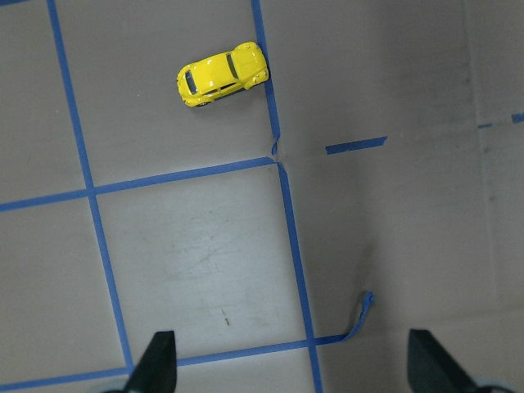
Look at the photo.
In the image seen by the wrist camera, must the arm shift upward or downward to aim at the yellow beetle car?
Up.

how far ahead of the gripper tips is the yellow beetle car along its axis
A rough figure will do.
0.28 m.

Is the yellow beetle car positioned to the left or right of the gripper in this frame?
Left.

